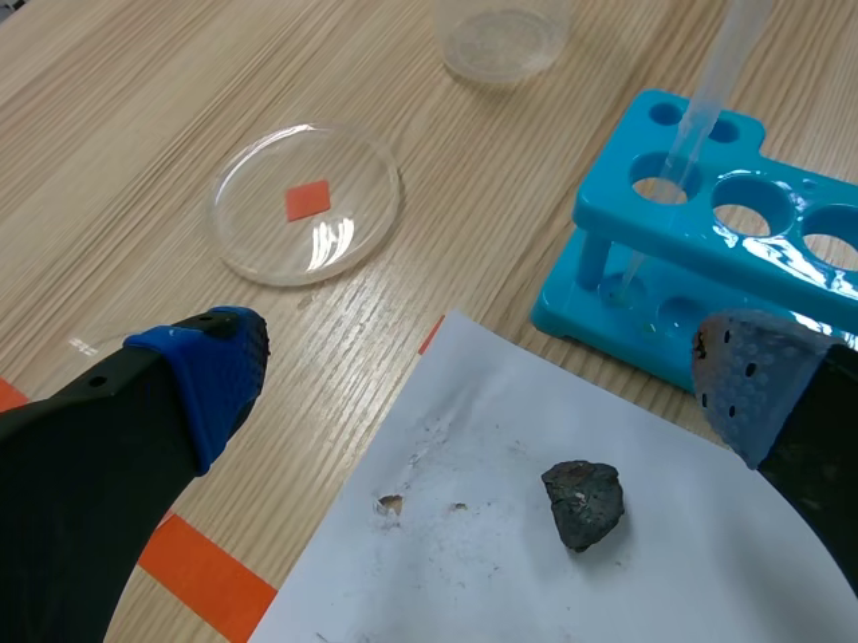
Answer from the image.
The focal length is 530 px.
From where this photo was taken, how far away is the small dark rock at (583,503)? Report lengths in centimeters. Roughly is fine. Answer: It's 16 centimeters away.
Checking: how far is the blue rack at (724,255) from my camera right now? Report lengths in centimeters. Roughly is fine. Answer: About 13 centimeters from the camera.
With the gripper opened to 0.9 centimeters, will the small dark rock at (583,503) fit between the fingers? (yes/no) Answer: no
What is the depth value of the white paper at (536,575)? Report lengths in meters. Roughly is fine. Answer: 0.17 meters from the camera.
